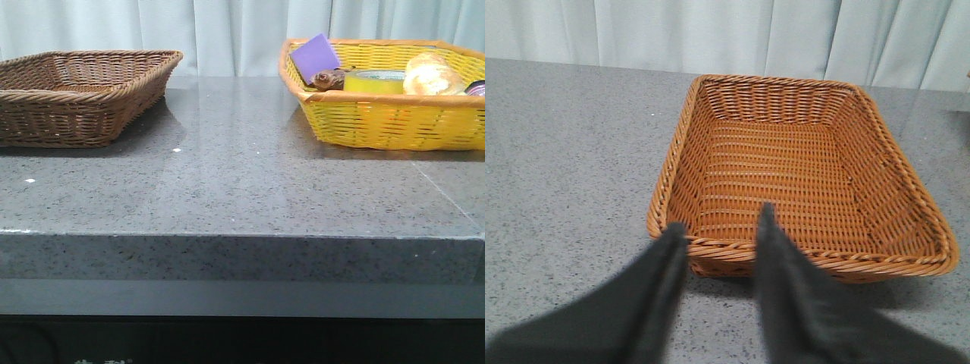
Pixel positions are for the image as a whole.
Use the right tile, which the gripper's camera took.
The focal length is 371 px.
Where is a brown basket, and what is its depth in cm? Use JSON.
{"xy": [803, 174], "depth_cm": 44.3}
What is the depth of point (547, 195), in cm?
40.4
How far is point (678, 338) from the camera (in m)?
0.28
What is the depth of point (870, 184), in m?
0.40
